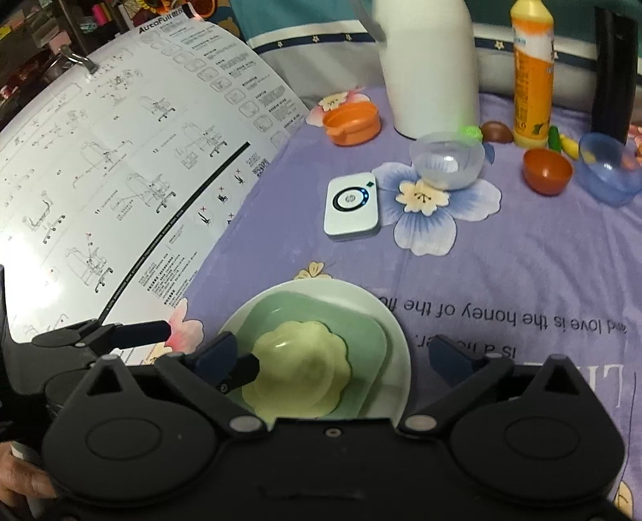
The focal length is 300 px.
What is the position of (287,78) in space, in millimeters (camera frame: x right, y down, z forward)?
(-103, -434, 592)

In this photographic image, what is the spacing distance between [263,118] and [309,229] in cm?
32.8

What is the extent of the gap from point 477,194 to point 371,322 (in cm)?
20.2

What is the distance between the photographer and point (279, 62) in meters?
0.56

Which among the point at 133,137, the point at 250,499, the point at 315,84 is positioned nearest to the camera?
the point at 250,499

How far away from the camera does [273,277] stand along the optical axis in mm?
330

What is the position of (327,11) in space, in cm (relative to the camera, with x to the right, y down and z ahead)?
(-0.8, -49.1, 42.4)

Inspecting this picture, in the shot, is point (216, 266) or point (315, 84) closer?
point (216, 266)

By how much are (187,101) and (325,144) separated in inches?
10.85

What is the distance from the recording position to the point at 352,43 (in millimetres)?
452

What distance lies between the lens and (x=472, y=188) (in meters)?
0.32

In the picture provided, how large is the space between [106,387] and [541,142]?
1.570 feet

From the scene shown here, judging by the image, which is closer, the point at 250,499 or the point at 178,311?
the point at 250,499

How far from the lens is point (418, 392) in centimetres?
21.2

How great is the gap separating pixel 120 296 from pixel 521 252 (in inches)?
19.54

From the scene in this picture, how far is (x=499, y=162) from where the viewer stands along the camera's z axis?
334 millimetres

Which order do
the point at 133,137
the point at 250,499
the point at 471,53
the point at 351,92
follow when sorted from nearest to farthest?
the point at 250,499, the point at 471,53, the point at 133,137, the point at 351,92

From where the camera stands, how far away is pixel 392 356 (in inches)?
8.67

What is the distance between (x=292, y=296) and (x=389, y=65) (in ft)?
1.09

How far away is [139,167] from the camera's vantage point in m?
0.38

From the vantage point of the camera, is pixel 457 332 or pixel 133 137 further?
pixel 133 137

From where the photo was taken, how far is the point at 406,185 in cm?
35.5

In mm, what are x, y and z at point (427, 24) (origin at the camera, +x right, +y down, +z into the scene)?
(117, -292, 260)
